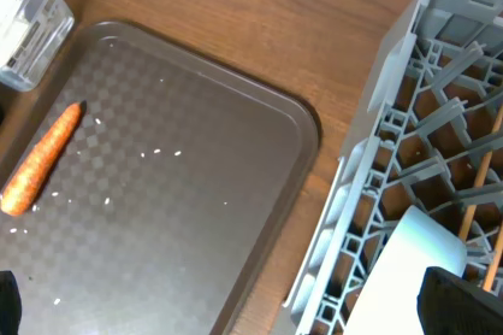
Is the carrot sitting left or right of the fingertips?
Going by the photo, left.
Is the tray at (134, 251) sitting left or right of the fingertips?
Going by the photo, left.
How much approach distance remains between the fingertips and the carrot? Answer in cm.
Estimated 27.9 centimetres.
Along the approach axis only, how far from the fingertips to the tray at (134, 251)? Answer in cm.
The tray at (134, 251) is 25.4 centimetres ahead.
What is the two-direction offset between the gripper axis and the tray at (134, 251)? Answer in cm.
Shift 9.0 centimetres left and 18.1 centimetres down.
